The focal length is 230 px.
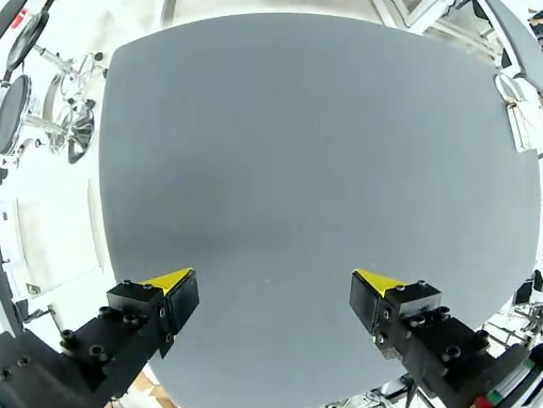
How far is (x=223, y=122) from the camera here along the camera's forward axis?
275 mm

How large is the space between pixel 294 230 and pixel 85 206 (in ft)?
4.42

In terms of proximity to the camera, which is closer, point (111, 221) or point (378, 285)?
point (378, 285)

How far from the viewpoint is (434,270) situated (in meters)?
0.30

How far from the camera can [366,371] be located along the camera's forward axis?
0.31 m

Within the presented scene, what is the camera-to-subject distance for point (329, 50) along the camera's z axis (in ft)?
0.92

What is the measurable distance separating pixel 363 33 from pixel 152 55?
1.162ft

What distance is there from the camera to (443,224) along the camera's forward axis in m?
0.30

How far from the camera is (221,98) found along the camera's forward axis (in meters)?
0.27

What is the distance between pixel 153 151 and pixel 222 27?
0.727 ft

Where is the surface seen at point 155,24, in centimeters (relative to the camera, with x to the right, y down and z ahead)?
(-74.7, -113.3, 94.7)

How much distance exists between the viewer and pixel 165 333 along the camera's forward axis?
8.0 cm

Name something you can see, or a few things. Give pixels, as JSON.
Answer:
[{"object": "bag", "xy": [521, 118]}]

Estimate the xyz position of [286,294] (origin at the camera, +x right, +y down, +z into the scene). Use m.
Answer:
(0.020, 0.122, 0.289)

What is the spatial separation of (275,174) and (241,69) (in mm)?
157

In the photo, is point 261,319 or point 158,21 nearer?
point 261,319

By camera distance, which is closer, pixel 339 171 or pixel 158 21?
pixel 339 171

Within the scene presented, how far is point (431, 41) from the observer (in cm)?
29.2
